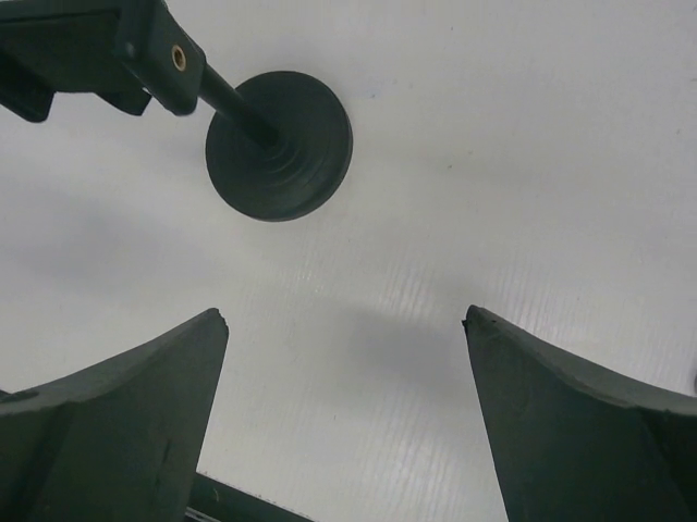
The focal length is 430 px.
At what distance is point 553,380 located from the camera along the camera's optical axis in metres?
0.085

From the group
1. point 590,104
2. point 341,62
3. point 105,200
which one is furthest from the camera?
point 105,200

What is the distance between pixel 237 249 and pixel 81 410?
0.254 meters

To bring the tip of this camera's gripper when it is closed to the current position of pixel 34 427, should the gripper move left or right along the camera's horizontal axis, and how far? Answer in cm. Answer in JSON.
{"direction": "left", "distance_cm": 4.3}

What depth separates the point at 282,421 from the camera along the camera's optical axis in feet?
0.975

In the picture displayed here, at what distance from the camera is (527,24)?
0.286 metres

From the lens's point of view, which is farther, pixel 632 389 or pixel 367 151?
pixel 367 151

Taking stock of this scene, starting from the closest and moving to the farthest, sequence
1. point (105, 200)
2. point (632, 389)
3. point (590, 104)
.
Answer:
point (632, 389)
point (590, 104)
point (105, 200)

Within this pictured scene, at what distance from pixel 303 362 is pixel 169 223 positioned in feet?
0.501

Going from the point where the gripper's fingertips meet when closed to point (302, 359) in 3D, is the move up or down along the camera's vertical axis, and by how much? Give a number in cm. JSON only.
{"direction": "down", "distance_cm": 4.8}

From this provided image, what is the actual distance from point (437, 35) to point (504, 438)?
0.282 metres

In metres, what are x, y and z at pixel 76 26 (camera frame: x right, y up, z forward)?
(-0.088, 0.078, 0.136)

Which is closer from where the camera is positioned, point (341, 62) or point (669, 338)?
point (669, 338)

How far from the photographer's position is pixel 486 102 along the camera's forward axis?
28.7 centimetres

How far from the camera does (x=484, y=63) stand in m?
0.290

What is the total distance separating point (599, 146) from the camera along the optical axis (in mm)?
268

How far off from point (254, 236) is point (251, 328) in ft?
0.223

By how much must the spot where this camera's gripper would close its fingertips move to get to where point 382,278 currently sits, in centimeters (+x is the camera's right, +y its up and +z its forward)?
(2.4, 0.9, 14.2)

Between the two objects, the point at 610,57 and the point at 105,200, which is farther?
the point at 105,200

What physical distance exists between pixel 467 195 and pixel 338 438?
0.611 feet

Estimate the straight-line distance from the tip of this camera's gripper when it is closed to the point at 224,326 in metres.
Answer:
0.042

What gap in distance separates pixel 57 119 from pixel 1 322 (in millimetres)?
182

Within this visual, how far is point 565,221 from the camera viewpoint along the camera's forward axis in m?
0.268

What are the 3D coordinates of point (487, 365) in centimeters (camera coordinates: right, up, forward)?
(4.1, -2.9, 12.5)

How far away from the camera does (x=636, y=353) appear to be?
25.2 cm

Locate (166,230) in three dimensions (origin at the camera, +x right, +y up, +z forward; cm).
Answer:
(-14.4, 2.9, 33.3)

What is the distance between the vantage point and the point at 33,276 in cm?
35.7
